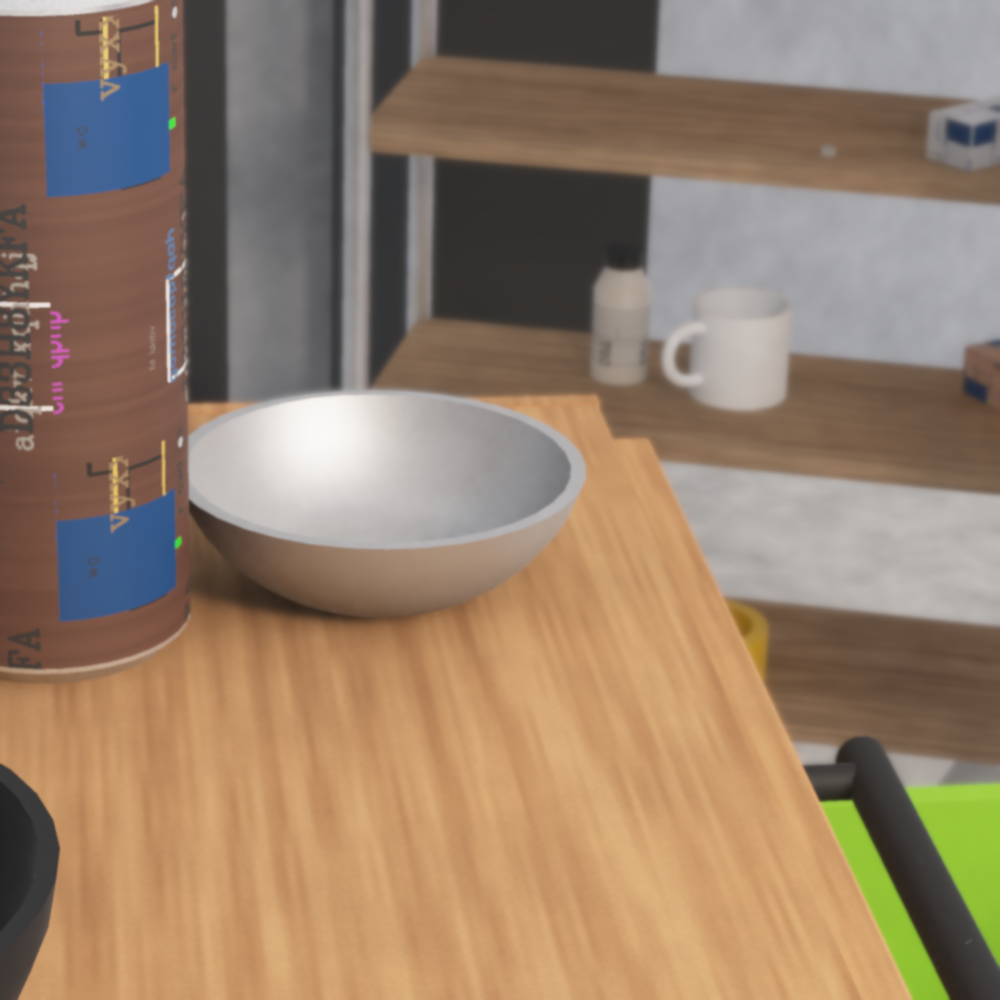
(1) How far is the bowl located at (x=380, y=496) from me, looking through this camera, in feet? Round it.
Solution: 2 ft.
(2) Distance between the bowl located at (x=380, y=496) and point (x=426, y=200) please
(Unit: feet) Round it.
Solution: 6 ft.
(3) How much is the distance from point (x=748, y=799) to point (x=234, y=309), in feet? Round it.
Solution: 9 ft.
(4) Length of the straight line joining point (x=774, y=336) and point (x=298, y=562), in feet? Round it.
Solution: 6 ft.
(5) Depth of point (x=426, y=200) from the viewer, in feet? Round it.
Solution: 9 ft.
